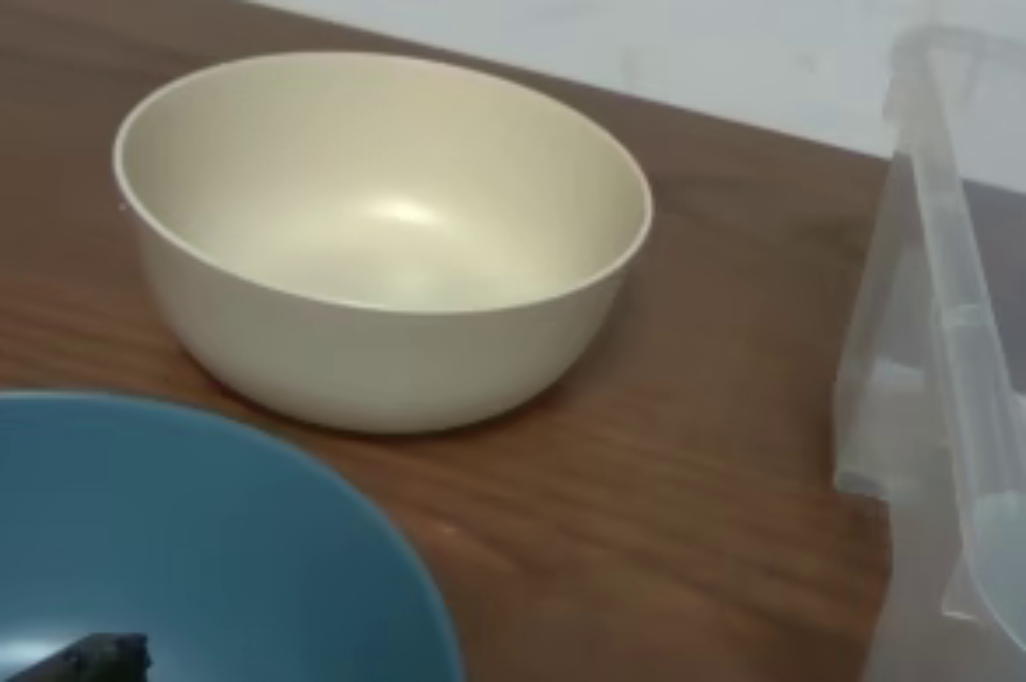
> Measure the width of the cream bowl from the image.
14.8 cm
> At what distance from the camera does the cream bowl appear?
43.9 cm
